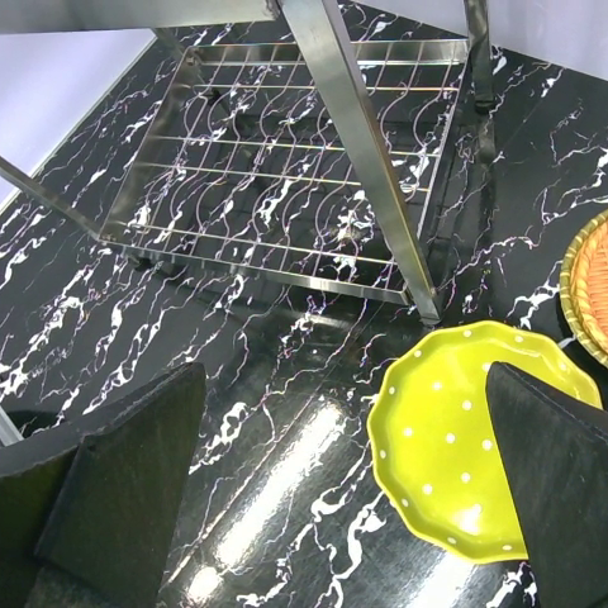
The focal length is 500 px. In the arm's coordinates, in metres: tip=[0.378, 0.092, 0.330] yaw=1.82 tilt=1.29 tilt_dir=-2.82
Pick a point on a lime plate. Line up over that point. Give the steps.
Lime plate: pixel (435, 449)
Going straight down, the gripper lands at: (446, 471)
Gap right in the image ≈ -0.009 m
Gap up in the image ≈ 0.019 m
Image right, in the arm's axes = (cos(yaw), sin(yaw)) = (cos(1.82), sin(1.82)) = (-0.247, 0.969)
Image up, in the arm's axes = (-sin(yaw), cos(yaw)) = (-0.969, -0.247)
Move = gap right × image right + gap up × image up = -0.009 × (-0.247, 0.969) + 0.019 × (-0.969, -0.247) = (-0.016, -0.013) m
New position = tip + move = (0.378, 0.092) + (-0.016, -0.013) = (0.362, 0.079) m
Distance to move = √((-0.016)² + (-0.013)²) = 0.021 m
Already lined up (within 0.02 m)? 0.021 ≥ 0.02, so no
